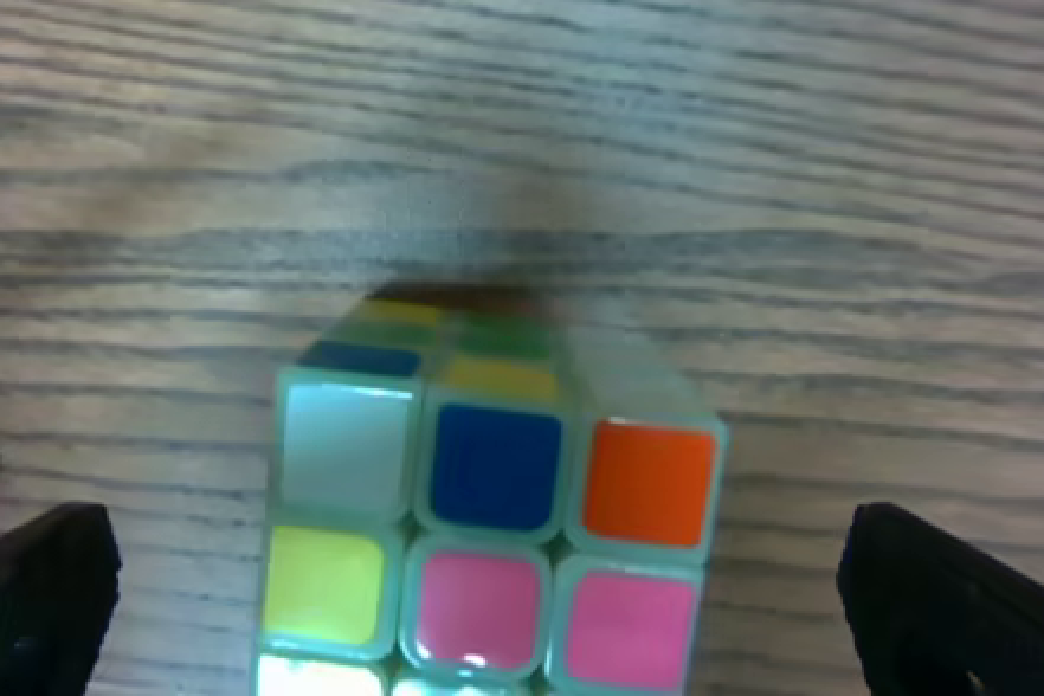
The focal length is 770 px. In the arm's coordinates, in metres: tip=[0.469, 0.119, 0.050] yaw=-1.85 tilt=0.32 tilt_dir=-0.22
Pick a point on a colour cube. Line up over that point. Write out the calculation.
Colour cube: pixel (498, 472)
Where the gripper would land: (465, 542)
Gap right in the picture ≈ 0.005 m
Gap up in the picture ≈ 0.009 m
Picture right, in the arm's axes = (cos(yaw), sin(yaw)) = (cos(-1.85), sin(-1.85)) = (-0.276, -0.961)
Picture up, in the arm's axes = (-sin(yaw), cos(yaw)) = (0.961, -0.276)
Move = gap right × picture right + gap up × picture up = 0.005 × (-0.276, -0.961) + 0.009 × (0.961, -0.276) = (0.007, -0.007) m
Goal = tip + move = (0.469, 0.119) + (0.007, -0.007) = (0.476, 0.112) m
Distance to move = √(0.007² + (-0.007)²) = 0.010 m
Lined up before the move (within 0.02 m)? 0.010 < 0.02, so yes
